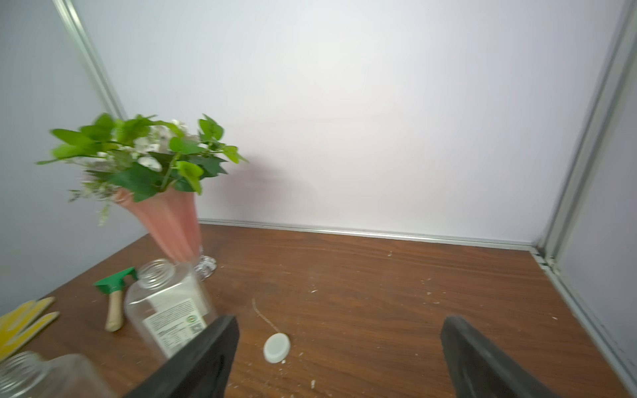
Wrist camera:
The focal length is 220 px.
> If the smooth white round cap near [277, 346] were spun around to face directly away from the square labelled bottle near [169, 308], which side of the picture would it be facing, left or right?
right
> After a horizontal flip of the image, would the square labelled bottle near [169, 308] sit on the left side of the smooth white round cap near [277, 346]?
no
